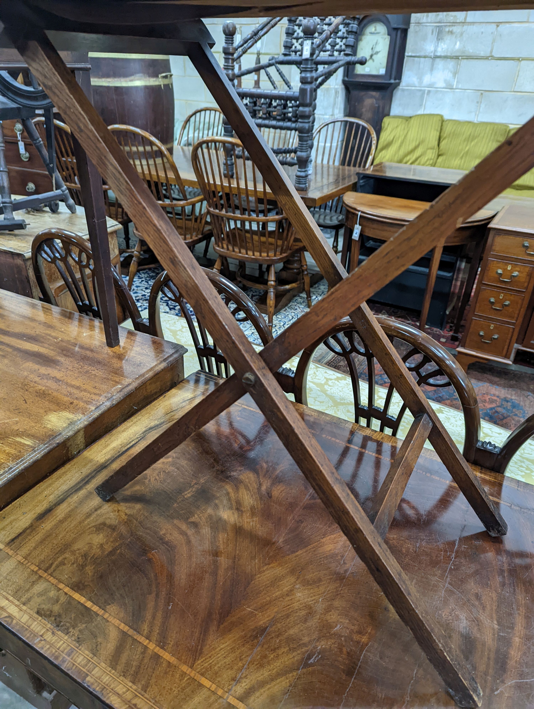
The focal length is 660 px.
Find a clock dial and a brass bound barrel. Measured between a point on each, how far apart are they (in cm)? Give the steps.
Clock dial: at (373, 49), depth ≈ 475.0 cm
Brass bound barrel: at (135, 92), depth ≈ 400.5 cm
Difference in the image plane ≈ 168.8 cm
Depth difference = 475.0 - 400.5 = 74.5 cm
Straight-line distance = sqrt(difference in the image plane^2 + depth difference^2) = sqrt(168.8^2 + 74.5^2) = 184.5 cm
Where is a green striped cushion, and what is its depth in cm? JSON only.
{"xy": [468, 142], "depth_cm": 446.7}
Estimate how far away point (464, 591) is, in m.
1.654
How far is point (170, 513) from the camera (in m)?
1.770
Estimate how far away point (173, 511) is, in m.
1.774
